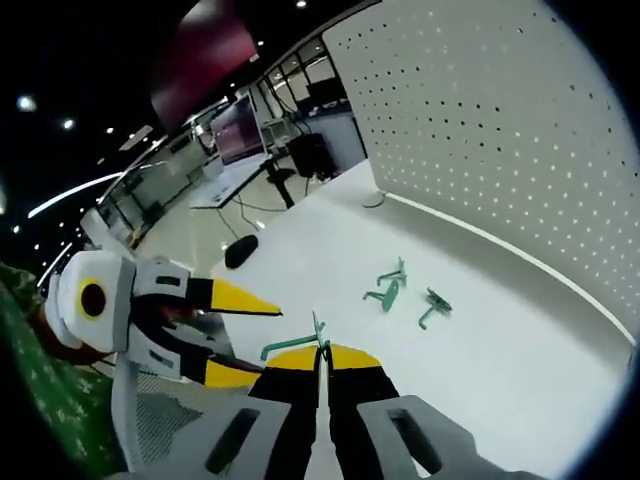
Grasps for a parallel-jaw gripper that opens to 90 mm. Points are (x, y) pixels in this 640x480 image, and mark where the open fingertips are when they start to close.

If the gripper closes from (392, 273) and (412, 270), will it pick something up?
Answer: Yes

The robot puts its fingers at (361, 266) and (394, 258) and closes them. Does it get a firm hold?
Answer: No

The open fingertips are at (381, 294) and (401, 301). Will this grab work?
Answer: Yes

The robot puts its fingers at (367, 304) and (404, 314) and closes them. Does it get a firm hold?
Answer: Yes

